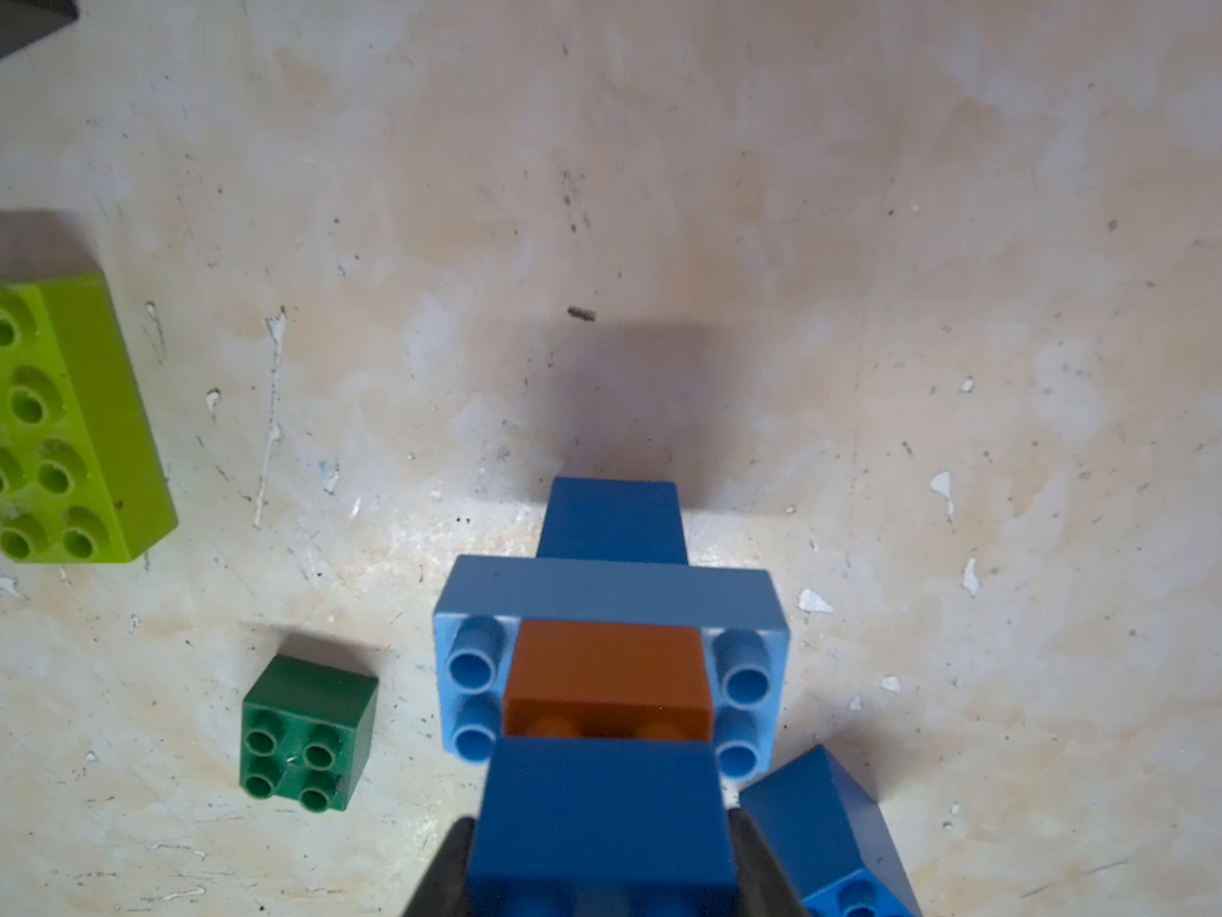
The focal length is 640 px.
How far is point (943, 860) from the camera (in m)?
0.21
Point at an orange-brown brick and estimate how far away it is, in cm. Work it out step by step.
Position in the image: (607, 671)
Edge pixels: (507, 678), (707, 683)
Apparent size = √((707 - 507)² + (683 - 678)²) = 200 px
True size ≈ 3.1 cm
Distance from the camera = focal length × true size / apparent size = 640 × 3.1 / 200 = 9.9 cm
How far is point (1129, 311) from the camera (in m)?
0.14
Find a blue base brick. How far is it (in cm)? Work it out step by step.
Position in the image: (610, 519)
Edge pixels: (544, 517), (682, 523)
Apparent size = √((682 - 544)² + (523 - 517)²) = 138 px
True size ≈ 3.2 cm
Distance from the camera = focal length × true size / apparent size = 640 × 3.2 / 138 = 14.8 cm
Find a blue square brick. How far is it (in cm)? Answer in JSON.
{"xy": [603, 826], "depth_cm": 7.9}
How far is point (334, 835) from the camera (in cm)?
22.1
